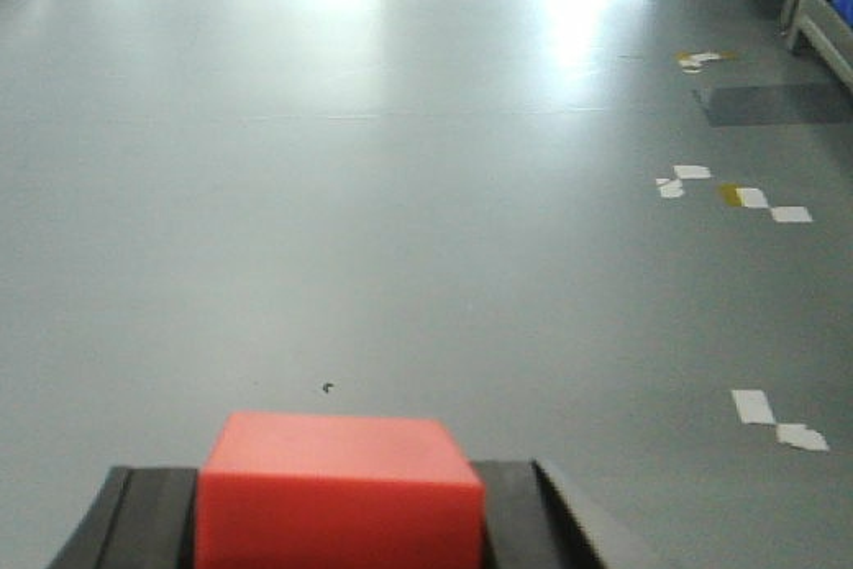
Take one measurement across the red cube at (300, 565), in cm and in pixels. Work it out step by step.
True size ≈ 3.4 cm
Endpoints: (196, 565), (479, 565)
Apparent size = 479 - 196 = 283 px
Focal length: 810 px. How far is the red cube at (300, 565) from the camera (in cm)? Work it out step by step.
Depth = focal length * true size / apparent size = 810 * 3.4 / 283 = 9.7 cm
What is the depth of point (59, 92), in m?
2.27
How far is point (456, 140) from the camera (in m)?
1.95
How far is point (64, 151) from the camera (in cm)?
204.3
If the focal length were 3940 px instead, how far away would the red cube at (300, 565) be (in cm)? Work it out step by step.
Depth = focal length * true size / apparent size = 3940 * 3.4 / 283 = 47.3 cm
